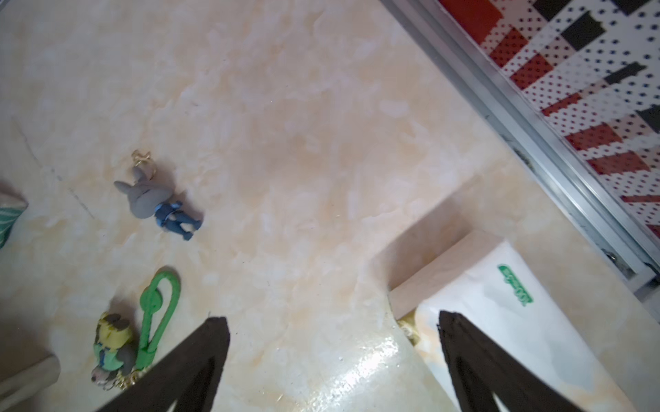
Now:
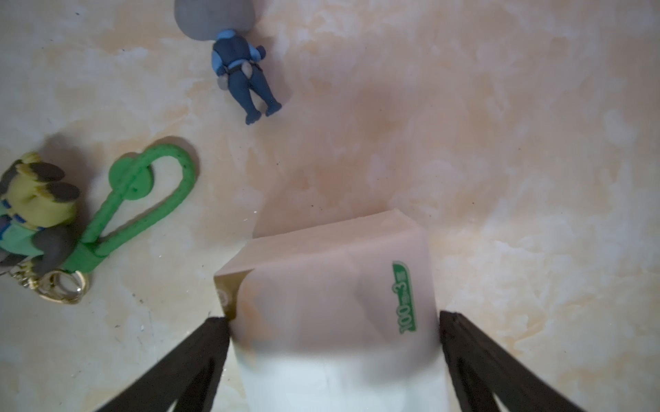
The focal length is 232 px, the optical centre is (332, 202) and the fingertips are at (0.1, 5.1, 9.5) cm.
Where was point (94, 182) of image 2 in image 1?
[136, 313]
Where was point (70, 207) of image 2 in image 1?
[127, 331]
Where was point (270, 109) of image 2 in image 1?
[196, 226]
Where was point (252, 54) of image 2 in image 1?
[174, 207]
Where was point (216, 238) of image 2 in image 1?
[203, 310]
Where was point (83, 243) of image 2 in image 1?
[140, 349]
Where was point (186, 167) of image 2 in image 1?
[171, 279]
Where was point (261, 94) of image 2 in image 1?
[188, 222]
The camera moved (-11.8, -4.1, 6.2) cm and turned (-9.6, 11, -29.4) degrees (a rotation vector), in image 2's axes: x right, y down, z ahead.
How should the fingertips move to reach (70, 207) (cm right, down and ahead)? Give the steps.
In image 1: (127, 331)
Lens distortion: small, but non-square pixels can throw off triangulation
Depth by eye ≈ 12.1 cm
Right of the camera = (x - centre x) * depth / focal length = (70 - 332) * 12.1 / 232 = -13.7 cm
Down from the camera = (y - centre y) * depth / focal length = (207 - 202) * 12.1 / 232 = 0.3 cm
Offset = (right, down, depth) - fingertips = (-13.7, 0.3, 12.1) - (0.1, 5.1, 9.5) = (-13.8, -4.8, 2.6) cm
Between the fingers? no
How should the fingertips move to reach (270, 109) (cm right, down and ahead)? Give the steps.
In image 1: (196, 226)
Lens distortion: small
With the camera's turn undone = (196, 226) rotated by (9.6, -11, 29.4) degrees = (143, 95)
Shift in x = 143 - 270 = -127 px
Pixels from centre = 143 - 332 = -189 px
Depth = (focal length * move right - pixels from centre * move ahead) / shift = (232 * (-11.8) - (-189) * 6.2) / (-127) = (-2737.6 - (-1171.8)) / (-127) = -1565.8 / (-127) = 12.3 cm
Right of the camera ≈ -3.3 cm
Down from the camera ≈ -4.7 cm
Offset = (right, down, depth) - fingertips = (-3.3, -4.7, 12.3) - (0.1, 5.1, 9.5) = (-3.4, -9.8, 2.8) cm
Between the fingers? no
